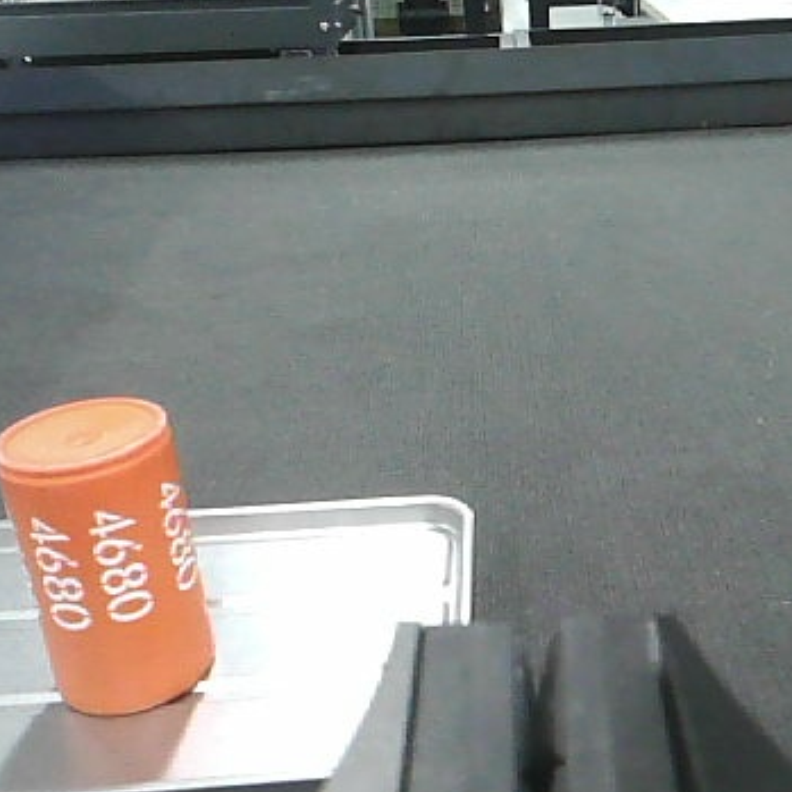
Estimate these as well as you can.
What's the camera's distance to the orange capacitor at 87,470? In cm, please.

Somewhere near 30.4 cm.

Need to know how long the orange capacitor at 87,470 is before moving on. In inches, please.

3.6 in.

